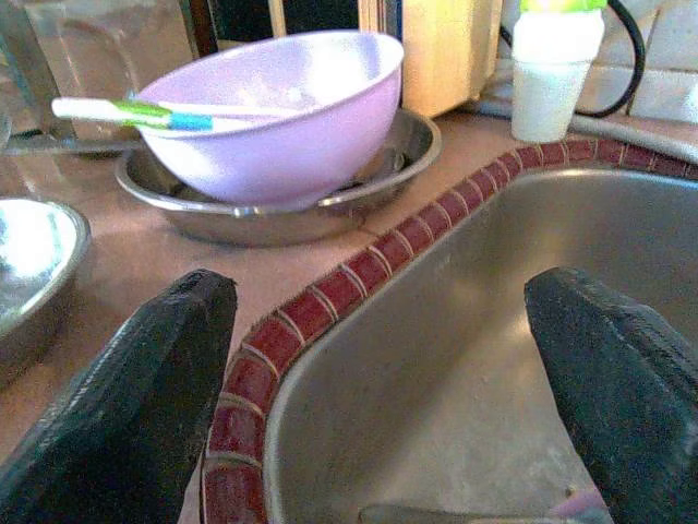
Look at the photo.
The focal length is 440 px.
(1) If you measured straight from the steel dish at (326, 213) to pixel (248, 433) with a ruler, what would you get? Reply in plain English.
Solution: ~10.1 cm
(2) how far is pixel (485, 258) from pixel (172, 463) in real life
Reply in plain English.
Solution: My estimate is 24.6 cm.
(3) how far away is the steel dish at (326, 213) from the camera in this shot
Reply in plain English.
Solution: Around 20.1 cm.
